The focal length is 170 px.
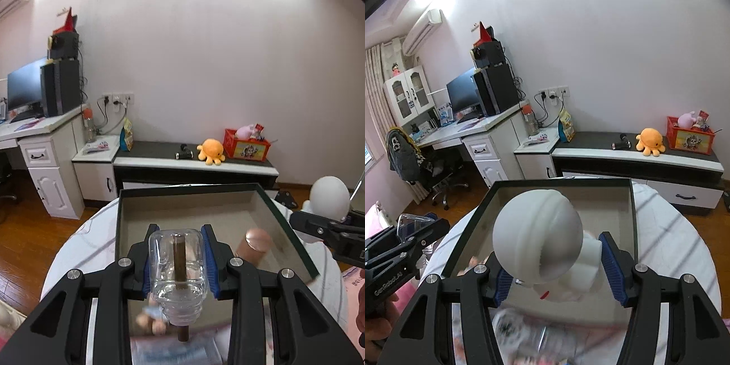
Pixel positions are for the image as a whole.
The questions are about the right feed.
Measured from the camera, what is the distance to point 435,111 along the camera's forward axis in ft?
6.133

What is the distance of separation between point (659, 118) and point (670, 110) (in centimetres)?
10.9

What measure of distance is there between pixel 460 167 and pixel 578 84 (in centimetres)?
143.3

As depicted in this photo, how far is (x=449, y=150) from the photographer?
1.697 meters

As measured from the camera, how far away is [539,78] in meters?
1.189

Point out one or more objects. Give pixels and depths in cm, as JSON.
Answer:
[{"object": "striped white cloth", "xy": [675, 241], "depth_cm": 20.9}]

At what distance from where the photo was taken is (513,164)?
1.310 meters

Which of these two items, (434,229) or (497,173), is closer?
(434,229)

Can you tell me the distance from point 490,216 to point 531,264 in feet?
0.991

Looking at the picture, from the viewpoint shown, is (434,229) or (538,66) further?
(538,66)

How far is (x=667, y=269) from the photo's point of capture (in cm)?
18.2

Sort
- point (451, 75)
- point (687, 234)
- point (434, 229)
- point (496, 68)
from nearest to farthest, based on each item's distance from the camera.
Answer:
point (434, 229)
point (687, 234)
point (496, 68)
point (451, 75)

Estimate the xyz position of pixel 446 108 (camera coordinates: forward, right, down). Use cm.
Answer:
(177.1, -128.2, -93.8)

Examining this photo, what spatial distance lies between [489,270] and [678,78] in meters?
1.343

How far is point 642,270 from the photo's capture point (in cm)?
6.6

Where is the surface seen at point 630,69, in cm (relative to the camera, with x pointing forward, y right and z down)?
(87.9, 53.8, -77.1)

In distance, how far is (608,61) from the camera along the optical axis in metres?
0.911

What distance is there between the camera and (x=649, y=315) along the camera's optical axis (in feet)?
0.133
